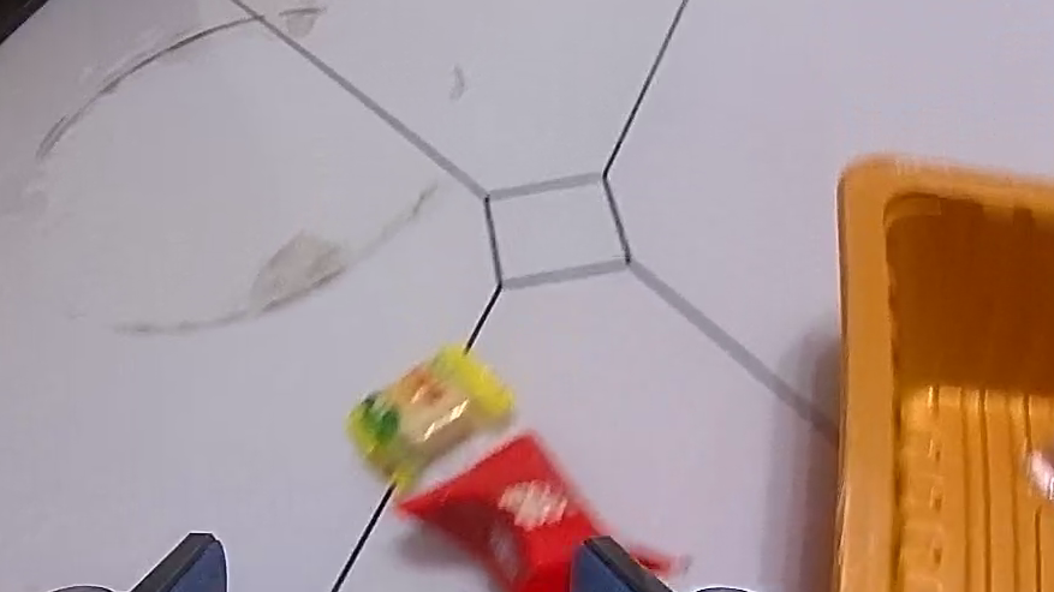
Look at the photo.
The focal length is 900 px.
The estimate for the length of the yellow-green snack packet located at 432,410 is 0.047 m.
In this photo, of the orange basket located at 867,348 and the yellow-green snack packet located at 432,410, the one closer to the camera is the orange basket.
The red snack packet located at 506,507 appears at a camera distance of 0.216 m.
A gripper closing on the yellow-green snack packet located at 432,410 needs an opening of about 0.027 m.
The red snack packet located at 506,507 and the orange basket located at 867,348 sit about 0.094 m from each other.
